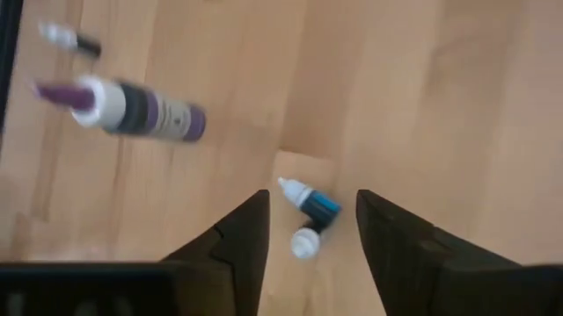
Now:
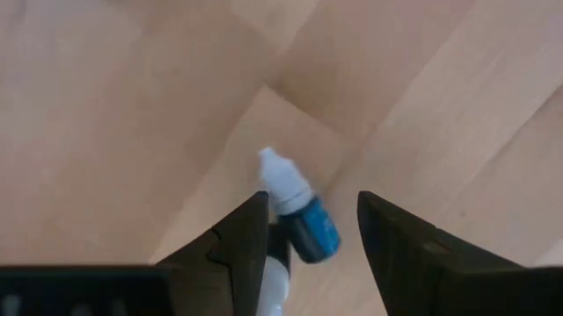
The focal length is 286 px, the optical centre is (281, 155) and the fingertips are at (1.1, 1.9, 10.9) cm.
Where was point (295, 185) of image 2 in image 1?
[299, 188]
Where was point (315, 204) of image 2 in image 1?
[314, 194]
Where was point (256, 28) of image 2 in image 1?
[264, 125]
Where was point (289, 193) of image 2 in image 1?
[297, 193]
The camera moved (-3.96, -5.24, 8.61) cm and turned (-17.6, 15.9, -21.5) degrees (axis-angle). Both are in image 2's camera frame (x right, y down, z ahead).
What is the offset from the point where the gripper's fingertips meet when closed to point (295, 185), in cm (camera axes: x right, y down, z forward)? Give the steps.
Match in image 1: (299, 188)
Lens distortion: small
Without the rotation = (299, 188) rotated by (17.6, -15.9, 21.5) degrees = (223, 90)
Disparity in y = 90 − 185 = -95 px
Pixels from centre = 90 − 155 = -65 px
Depth = (focal length × move down − pixels from centre × move ahead) ÷ disparity = (286 × (-5.24) − (-65) × 8.61) ÷ (-95) = (-1498.64 − (-559.65)) ÷ (-95) = -938.99 ÷ (-95) = 9.9 cm
Right of the camera = (x − centre x) × depth ÷ focal length = (295 − 281) × 9.9 ÷ 286 = 0.5 cm
Down from the camera = (y − centre y) × depth ÷ focal length = (185 − 155) × 9.9 ÷ 286 = 1.0 cm
Offset = (right, down, depth) − fingertips = (0.5, 1.0, 9.9) − (1.1, 1.9, 10.9) = (-0.6, -0.9, -1.0) cm
Between the fingers? maybe
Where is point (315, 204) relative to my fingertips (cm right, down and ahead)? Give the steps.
Match in image 1: (314, 194)
Lens distortion: small
Without the rotation = (314, 194) rotated by (17.6, -15.9, 21.5) degrees = (235, 101)
Disparity in y = 101 − 204 = -103 px
Pixels from centre = 101 − 155 = -54 px
Depth = (focal length × move down − pixels from centre × move ahead) ÷ disparity = (286 × (-5.24) − (-54) × 8.61) ÷ (-103) = (-1498.64 − (-464.94)) ÷ (-103) = -1033.7 ÷ (-103) = 10.0 cm
Right of the camera = (x − centre x) × depth ÷ focal length = (315 − 281) × 10.0 ÷ 286 = 1.2 cm
Down from the camera = (y − centre y) × depth ÷ focal length = (204 − 155) × 10.0 ÷ 286 = 1.7 cm
Offset = (right, down, depth) − fingertips = (1.2, 1.7, 10.0) − (1.1, 1.9, 10.9) = (0.1, -0.2, -0.9) cm
Between the fingers? yes
